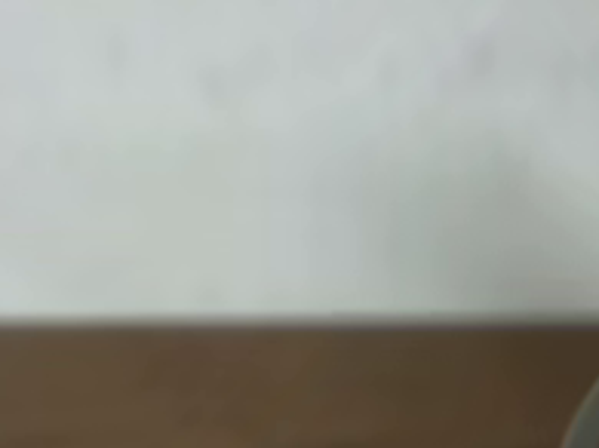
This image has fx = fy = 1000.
Question: depth from camera for pixel (176,38)
Tell me briefly.
Answer: The camera is 0.394 metres from pixel (176,38).

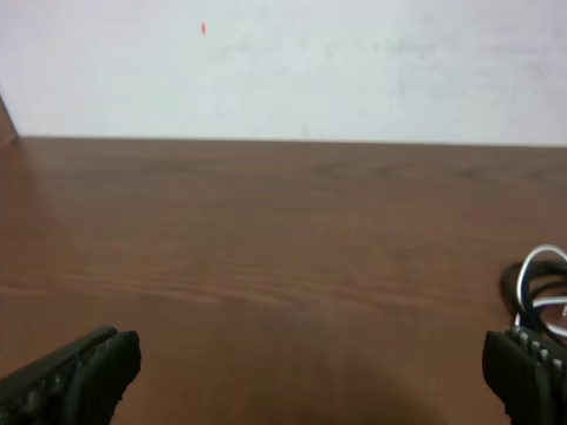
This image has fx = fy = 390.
Question: depth from camera for pixel (536,156)
Tell me briefly.
Answer: The camera is 0.536 metres from pixel (536,156).

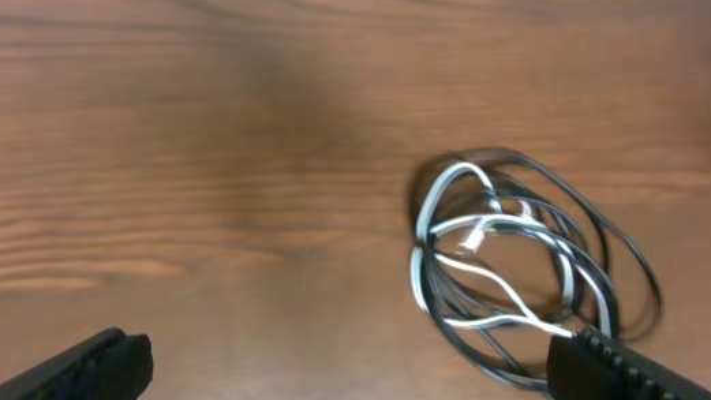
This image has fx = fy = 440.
Question: depth from camera for pixel (538,321)
Tell me briefly.
Answer: The camera is 0.335 metres from pixel (538,321).

